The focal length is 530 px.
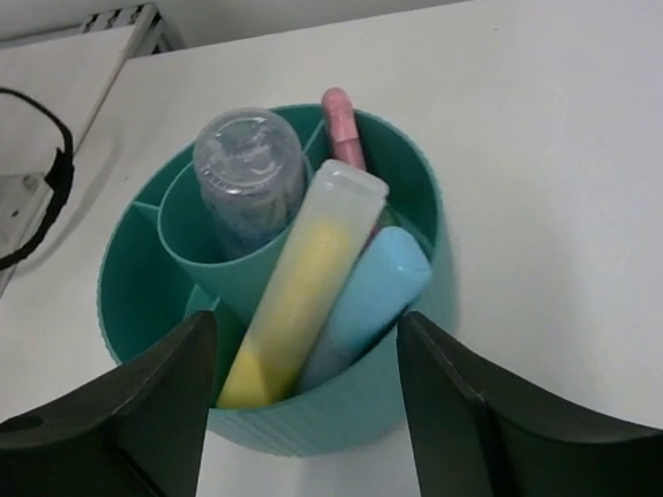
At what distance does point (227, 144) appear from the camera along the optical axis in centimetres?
16.0

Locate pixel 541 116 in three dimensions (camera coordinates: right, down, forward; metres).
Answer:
(0.131, -0.083, 0.334)

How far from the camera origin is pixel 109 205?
0.397 metres

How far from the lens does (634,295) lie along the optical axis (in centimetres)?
25.8

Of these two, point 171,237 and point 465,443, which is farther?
point 171,237

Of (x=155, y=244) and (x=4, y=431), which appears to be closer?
(x=4, y=431)

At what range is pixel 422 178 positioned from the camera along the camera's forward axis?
220 mm

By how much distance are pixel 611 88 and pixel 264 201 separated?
273mm

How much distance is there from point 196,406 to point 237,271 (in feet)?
0.220

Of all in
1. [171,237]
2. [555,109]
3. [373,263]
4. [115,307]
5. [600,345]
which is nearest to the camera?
[373,263]

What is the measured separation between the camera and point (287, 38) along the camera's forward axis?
457 mm

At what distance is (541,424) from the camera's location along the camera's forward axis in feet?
0.241

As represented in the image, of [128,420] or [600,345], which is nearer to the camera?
[128,420]

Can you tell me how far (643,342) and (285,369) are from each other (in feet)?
0.554

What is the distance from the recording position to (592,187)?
297mm

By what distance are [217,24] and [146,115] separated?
0.193 m

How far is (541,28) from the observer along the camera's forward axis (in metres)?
0.378

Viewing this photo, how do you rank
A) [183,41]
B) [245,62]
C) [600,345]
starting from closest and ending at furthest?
[600,345], [245,62], [183,41]

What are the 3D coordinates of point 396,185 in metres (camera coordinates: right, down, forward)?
(0.030, -0.029, 0.247)

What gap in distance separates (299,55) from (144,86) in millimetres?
149

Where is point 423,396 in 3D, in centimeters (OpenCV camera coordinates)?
(2.1, 3.4, 12.0)

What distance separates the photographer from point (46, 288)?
366 millimetres

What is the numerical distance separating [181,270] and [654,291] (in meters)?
0.230
